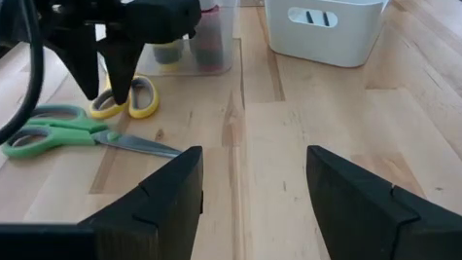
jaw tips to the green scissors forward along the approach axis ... 19 centimeters.
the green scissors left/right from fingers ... Left by 18 centimeters.
